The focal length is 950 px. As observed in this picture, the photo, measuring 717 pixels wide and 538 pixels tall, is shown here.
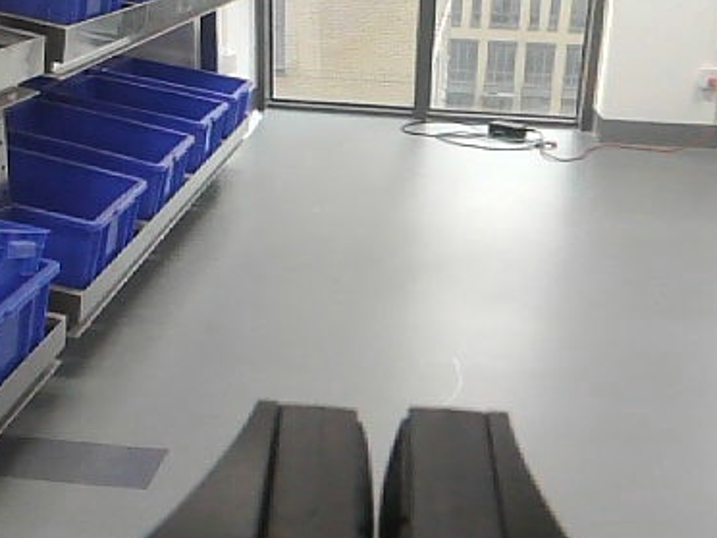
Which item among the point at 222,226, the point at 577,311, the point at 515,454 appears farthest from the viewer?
the point at 222,226

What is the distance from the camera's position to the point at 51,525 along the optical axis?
1.554 meters

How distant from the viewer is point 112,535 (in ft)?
5.034

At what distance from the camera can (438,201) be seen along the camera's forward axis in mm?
3383

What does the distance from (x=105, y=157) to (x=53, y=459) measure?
853mm

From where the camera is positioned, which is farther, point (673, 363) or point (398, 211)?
point (398, 211)

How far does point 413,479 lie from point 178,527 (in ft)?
0.082

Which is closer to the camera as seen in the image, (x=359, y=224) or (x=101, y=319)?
(x=101, y=319)

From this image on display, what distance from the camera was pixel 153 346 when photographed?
2.181 metres

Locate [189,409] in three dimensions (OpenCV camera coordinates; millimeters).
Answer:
(-339, 285, 1918)

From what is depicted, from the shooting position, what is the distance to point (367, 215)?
125.99 inches

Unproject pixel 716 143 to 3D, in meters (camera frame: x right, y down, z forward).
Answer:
(1.628, -0.572, 4.315)

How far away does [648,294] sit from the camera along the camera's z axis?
2619mm

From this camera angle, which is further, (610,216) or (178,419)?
(610,216)

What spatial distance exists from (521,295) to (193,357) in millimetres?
932

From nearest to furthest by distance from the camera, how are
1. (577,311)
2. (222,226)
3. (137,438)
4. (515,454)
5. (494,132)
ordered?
(515,454) → (137,438) → (577,311) → (222,226) → (494,132)

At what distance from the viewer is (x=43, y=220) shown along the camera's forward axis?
189.1 cm

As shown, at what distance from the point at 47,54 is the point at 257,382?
0.788 m

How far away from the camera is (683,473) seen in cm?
177.2

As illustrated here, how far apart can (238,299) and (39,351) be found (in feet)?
2.689

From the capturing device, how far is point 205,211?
3179 mm

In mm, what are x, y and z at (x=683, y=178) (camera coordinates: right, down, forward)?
(1301, -364, 3792)

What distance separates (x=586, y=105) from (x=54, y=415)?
335.8 centimetres
